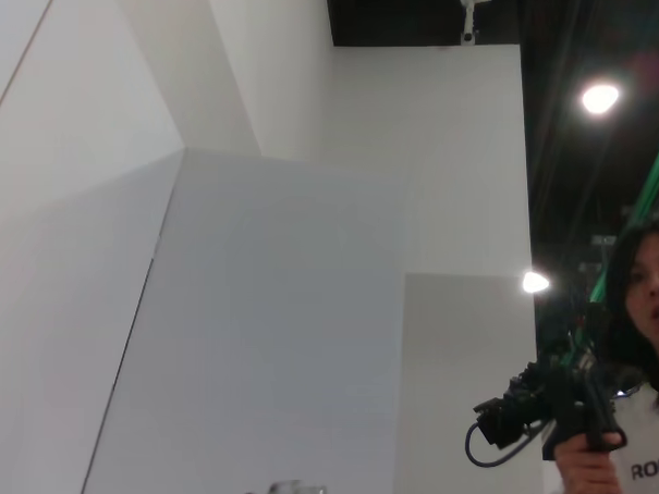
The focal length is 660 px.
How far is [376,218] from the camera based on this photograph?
1.072 metres

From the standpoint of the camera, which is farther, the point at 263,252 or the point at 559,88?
the point at 559,88

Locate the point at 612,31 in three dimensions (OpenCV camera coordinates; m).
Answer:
(1.562, -1.196, 3.752)

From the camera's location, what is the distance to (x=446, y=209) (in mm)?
2389

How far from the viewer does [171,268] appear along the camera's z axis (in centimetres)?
102.8

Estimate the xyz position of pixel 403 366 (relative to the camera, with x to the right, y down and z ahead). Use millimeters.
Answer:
(229, 370, 2059)

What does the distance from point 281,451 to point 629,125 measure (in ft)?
12.945

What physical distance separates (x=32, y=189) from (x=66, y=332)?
0.594 ft

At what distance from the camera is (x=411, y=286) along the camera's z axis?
2.229 meters

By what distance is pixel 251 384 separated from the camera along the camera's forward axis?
0.916m

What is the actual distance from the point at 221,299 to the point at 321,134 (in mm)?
1794

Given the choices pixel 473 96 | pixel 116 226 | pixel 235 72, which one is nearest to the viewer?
pixel 116 226

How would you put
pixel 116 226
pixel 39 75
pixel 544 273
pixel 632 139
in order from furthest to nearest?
pixel 544 273
pixel 632 139
pixel 116 226
pixel 39 75

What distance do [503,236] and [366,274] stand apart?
4.476 ft

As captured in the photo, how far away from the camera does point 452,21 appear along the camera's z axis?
2923mm

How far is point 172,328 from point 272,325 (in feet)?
0.483

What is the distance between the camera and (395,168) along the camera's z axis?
2543mm

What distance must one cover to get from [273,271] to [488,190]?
1.546 metres

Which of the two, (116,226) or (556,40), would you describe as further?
(556,40)

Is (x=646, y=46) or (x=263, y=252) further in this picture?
(x=646, y=46)

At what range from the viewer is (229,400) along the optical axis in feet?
2.965

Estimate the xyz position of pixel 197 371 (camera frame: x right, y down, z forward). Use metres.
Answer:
(-0.185, 0.176, 0.929)

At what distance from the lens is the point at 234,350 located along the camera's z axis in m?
0.947
